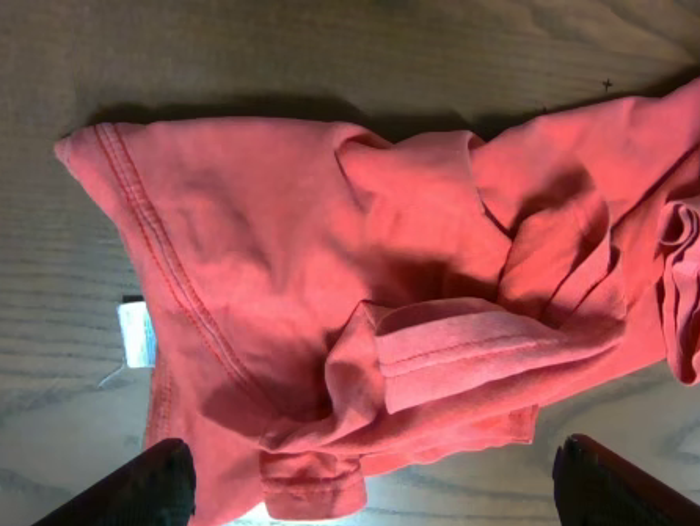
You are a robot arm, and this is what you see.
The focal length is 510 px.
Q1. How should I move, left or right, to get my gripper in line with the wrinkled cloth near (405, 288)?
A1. Right.

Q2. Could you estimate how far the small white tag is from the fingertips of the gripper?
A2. 17.8 cm.

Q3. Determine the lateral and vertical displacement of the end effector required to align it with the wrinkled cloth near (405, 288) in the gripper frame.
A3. Right: 1.4 cm, down: 3.2 cm.

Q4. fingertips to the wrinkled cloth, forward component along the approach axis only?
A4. 13.8 cm.

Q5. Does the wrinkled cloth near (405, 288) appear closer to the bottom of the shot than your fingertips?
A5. No.

